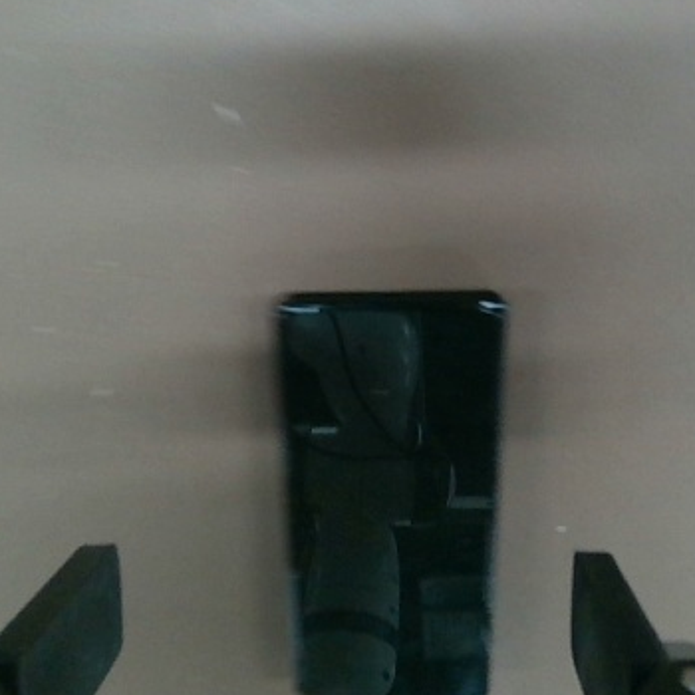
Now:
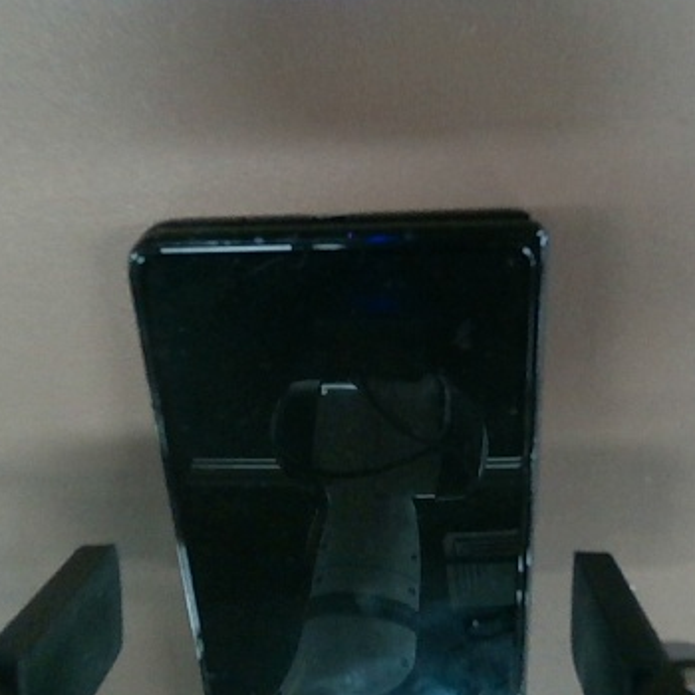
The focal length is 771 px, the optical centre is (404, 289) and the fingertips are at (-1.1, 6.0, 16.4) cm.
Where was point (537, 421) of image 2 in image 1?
[497, 454]
